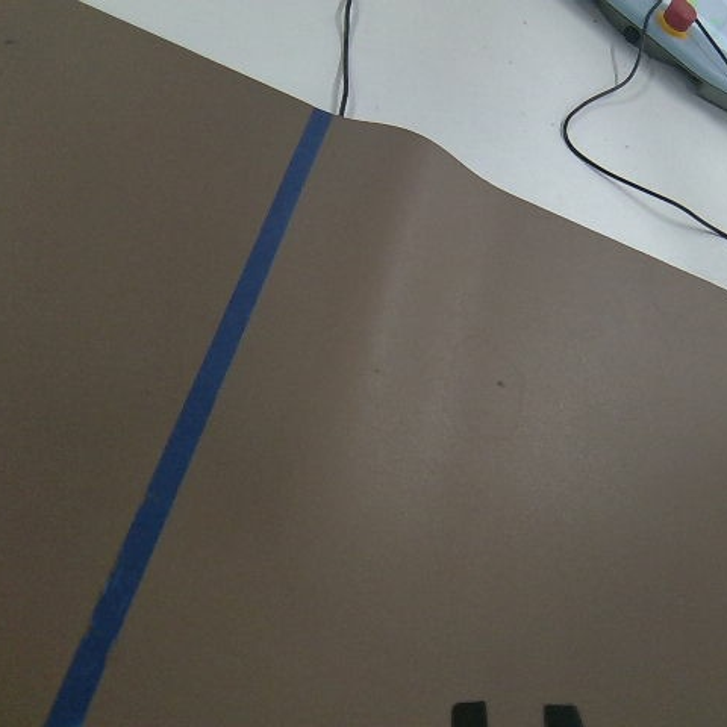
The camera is 27.0 cm above the work surface.
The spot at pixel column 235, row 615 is 0.0 cm above the work surface.
